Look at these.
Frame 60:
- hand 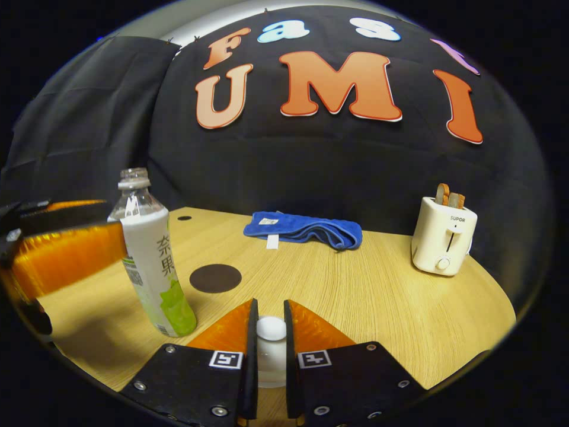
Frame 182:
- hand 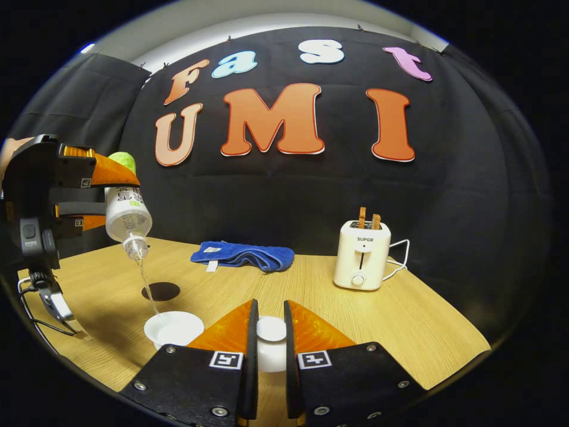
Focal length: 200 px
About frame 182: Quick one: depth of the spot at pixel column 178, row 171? 684 millimeters
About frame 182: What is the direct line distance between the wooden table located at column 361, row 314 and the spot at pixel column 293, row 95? 713 millimeters
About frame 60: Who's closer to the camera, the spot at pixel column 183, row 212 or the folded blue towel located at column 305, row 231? The folded blue towel located at column 305, row 231
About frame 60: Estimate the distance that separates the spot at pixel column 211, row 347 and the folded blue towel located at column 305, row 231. 429 millimeters
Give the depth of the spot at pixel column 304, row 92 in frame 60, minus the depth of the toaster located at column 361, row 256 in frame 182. 107 millimeters
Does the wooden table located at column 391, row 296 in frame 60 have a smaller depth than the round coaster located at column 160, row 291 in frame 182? Yes
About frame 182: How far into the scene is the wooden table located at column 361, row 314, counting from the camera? 281 millimeters
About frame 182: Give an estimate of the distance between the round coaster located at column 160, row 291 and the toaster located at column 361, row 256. 457 millimeters
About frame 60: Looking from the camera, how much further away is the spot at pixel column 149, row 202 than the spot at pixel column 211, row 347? 58 millimeters
